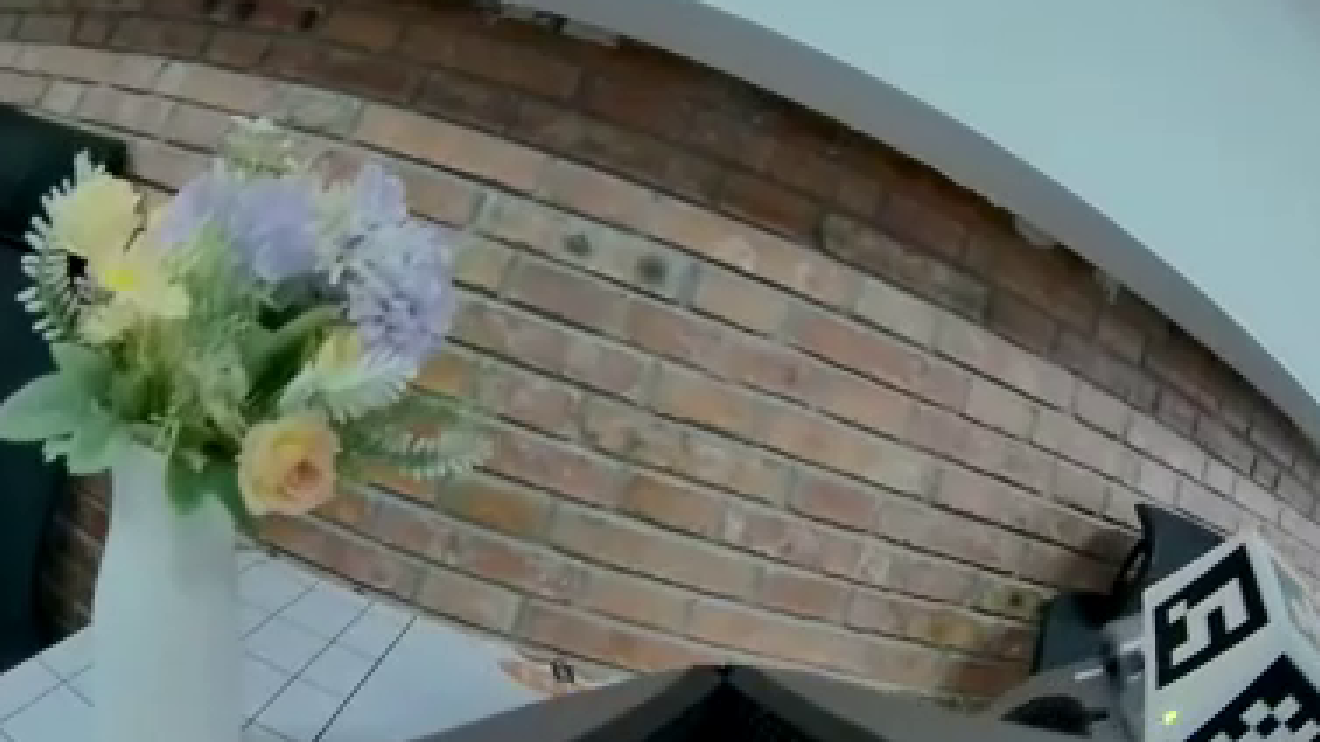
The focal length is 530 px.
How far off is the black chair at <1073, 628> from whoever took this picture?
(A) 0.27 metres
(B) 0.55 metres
B
